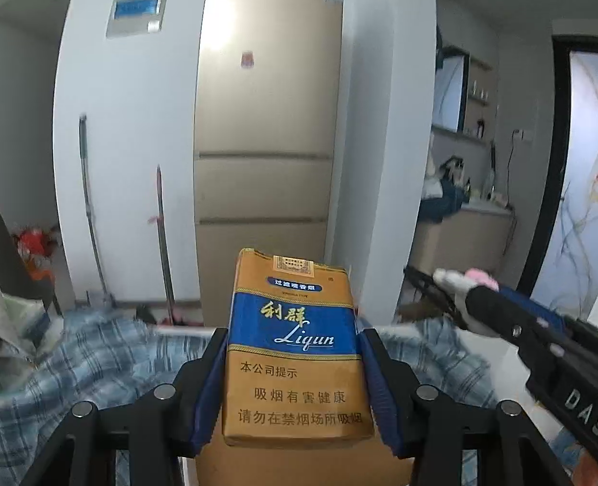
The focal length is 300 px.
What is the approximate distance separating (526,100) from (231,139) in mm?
1987

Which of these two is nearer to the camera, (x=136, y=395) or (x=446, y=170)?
(x=136, y=395)

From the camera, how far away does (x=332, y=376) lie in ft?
0.33

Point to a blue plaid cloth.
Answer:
(25, 396)

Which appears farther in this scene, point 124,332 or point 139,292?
point 139,292

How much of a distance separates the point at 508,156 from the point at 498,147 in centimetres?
11.4

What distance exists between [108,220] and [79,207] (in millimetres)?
209

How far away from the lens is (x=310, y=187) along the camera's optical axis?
111.8 centimetres

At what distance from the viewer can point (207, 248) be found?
3.640ft

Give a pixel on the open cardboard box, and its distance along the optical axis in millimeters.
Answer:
[296,482], 224 millimeters

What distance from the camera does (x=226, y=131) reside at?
973 millimetres

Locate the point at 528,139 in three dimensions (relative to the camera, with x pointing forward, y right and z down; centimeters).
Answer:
(148.2, 157.4, -73.5)

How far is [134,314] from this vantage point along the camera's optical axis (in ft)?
5.17

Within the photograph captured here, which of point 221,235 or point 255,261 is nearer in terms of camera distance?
point 255,261

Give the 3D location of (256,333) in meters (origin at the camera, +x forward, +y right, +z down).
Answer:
(0.105, -0.016, 0.033)

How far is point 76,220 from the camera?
1.36 meters

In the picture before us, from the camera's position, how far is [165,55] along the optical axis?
1190 mm

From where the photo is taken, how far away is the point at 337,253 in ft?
5.78

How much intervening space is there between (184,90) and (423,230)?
1432mm
